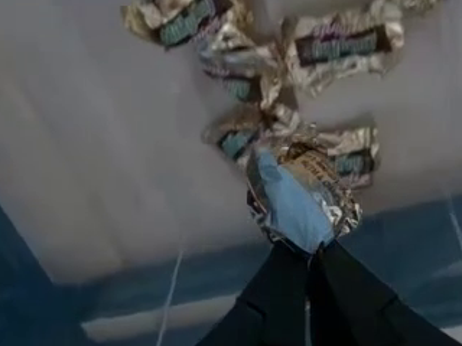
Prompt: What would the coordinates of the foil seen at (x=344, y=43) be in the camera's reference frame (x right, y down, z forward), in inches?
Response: 1.6, -2.3, 8.1

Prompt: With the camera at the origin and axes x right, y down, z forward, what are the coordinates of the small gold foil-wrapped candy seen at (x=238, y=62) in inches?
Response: -0.2, -2.0, 8.3

